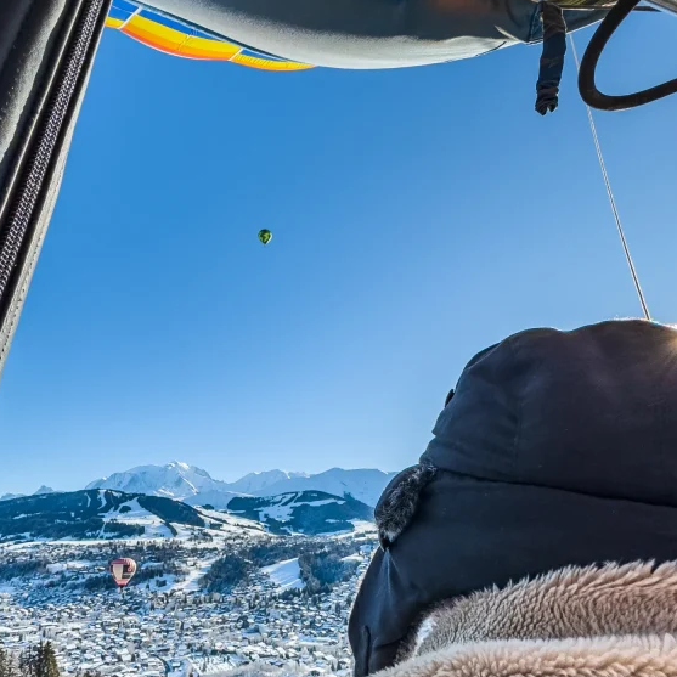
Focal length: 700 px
delta depth the black strap at (549,58) vs the spot at (9,156)? Tell me briefly.
by 41.7 centimetres
Judge whether the spot at (594,356) lies more than 50 centimetres away from the camera. Answer yes or no.
Yes
what's the real distance the black strap at (549,58) to the spot at (587,440)
Tell me briefly.
69.0 centimetres
I'm wondering how far the spot at (9,156) is from the spot at (479,534). Tell me briefly.
roughly 58.3 centimetres
what depth is the spot at (479,534) at
Tell me briefly.
Maybe 70.7 centimetres.
